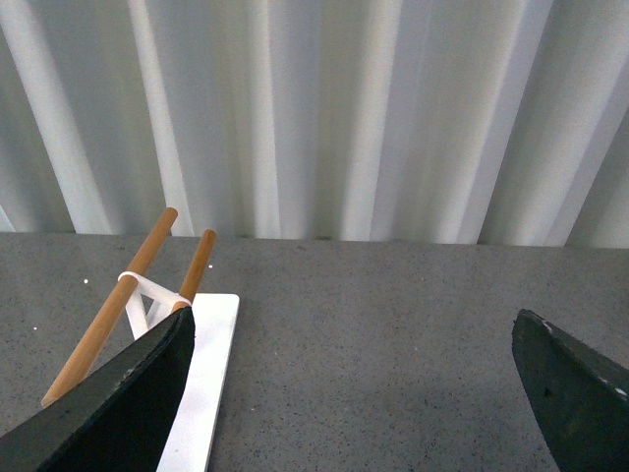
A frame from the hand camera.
### From the tips of the fingers, how far forward along the approach axis is the white board @ (211, 374)?
About 209 mm.

### Lateral shift needed to align the end effector with the white board @ (211, 374)?
It comes to 116 mm to the left.

### Need the vertical delta between the gripper's pointing axis and the white board @ (211, 374) in tool coordinates.
Target offset 257 mm down.

